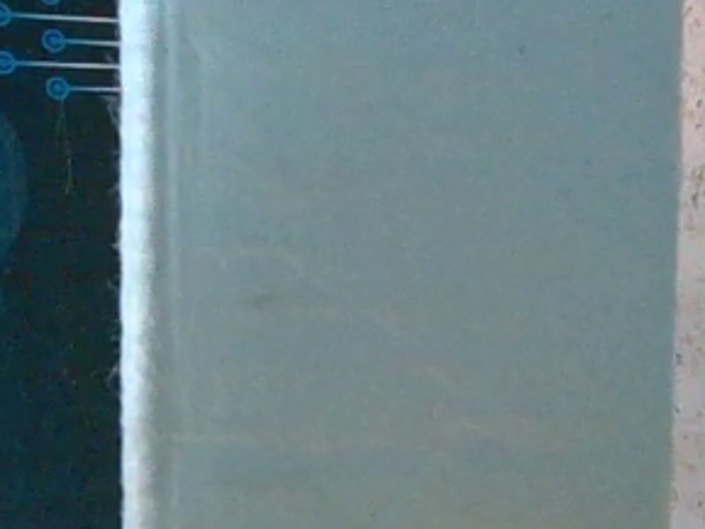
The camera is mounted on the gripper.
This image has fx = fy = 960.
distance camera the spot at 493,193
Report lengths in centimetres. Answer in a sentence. The estimated depth of the spot at 493,193 from the camera is 7.0cm.
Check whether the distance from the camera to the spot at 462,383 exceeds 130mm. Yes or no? No.
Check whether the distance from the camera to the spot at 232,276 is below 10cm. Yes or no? Yes.
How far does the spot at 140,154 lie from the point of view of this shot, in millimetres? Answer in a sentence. From where the picture was taken, the spot at 140,154 is about 67mm away.
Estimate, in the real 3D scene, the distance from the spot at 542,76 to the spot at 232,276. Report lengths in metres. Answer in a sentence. The distance separating the spot at 542,76 and the spot at 232,276 is roughly 0.027m.
